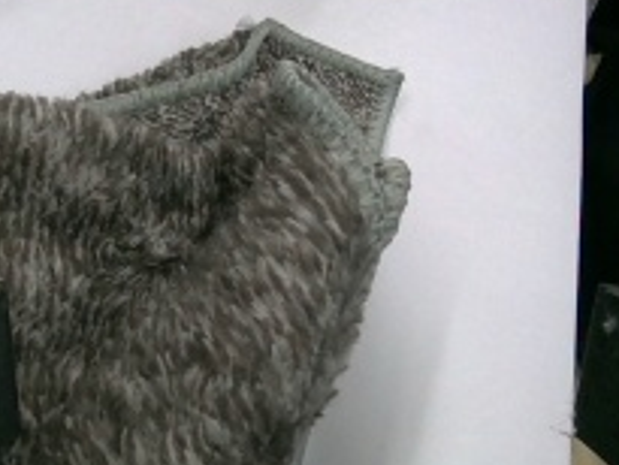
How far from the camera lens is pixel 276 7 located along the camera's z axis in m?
0.229

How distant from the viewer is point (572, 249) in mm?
207

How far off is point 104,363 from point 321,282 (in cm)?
4.0

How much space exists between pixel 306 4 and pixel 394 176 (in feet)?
0.434

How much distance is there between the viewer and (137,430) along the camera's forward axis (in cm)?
9.2

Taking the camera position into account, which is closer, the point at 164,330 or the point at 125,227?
the point at 164,330

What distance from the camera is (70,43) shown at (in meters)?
0.199

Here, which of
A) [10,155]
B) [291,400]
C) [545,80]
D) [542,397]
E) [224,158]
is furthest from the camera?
[545,80]

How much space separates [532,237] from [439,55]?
7.4cm

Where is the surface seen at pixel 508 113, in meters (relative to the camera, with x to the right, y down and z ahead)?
(0.066, -0.040, 0.231)

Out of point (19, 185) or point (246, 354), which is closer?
point (246, 354)

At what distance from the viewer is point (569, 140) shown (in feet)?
0.759

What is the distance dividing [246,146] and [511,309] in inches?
3.76

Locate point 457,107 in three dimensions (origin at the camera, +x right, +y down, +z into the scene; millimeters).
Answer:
(48, -41, 226)

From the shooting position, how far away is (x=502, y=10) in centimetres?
25.9

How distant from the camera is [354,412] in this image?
6.38 inches

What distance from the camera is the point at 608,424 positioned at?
0.089 metres

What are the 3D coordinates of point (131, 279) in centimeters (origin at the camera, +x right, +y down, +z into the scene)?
(-3.6, 1.0, 13.0)

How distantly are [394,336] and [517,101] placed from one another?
0.105m

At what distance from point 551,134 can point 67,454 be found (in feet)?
0.629

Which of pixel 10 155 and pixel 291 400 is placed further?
pixel 10 155

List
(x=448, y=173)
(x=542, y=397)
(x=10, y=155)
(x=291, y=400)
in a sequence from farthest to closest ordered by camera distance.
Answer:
(x=448, y=173) → (x=542, y=397) → (x=10, y=155) → (x=291, y=400)

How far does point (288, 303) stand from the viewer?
0.323ft
